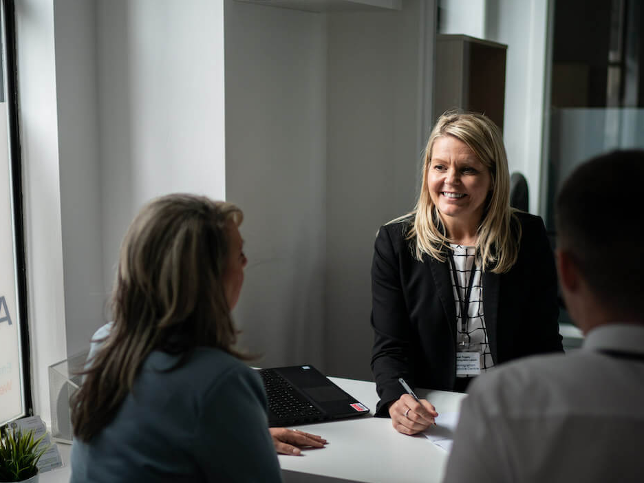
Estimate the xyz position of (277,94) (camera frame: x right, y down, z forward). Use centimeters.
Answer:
(-14, -47, 266)

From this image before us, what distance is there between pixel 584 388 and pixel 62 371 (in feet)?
5.66

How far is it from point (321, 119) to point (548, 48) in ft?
2.64

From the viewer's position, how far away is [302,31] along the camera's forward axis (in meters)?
2.82

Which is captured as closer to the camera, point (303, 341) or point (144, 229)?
point (144, 229)

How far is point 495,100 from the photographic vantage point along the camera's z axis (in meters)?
2.86

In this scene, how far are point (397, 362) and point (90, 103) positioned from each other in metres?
1.19

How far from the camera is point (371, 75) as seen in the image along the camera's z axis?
2.94 meters

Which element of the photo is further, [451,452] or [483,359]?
[483,359]

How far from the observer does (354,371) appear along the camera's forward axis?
309 cm

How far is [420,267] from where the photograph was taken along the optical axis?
2.33 metres

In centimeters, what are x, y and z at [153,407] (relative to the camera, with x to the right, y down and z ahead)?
(-26, 26, 125)

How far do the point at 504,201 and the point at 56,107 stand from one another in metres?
1.29

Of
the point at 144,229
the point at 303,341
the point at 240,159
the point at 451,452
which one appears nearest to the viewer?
the point at 451,452

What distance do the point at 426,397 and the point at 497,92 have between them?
1.19 metres

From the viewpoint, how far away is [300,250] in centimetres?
290

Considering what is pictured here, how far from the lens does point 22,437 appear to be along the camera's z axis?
194 cm

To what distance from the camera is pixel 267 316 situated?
271 centimetres

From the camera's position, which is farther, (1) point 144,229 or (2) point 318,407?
(2) point 318,407

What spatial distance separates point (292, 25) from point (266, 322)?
3.25 ft

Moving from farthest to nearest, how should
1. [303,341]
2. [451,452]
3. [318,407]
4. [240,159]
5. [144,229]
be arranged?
1. [303,341]
2. [240,159]
3. [318,407]
4. [144,229]
5. [451,452]

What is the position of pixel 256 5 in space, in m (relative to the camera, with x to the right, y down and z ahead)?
(-0.20, -0.71, 2.49)

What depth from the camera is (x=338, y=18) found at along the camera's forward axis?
9.71ft
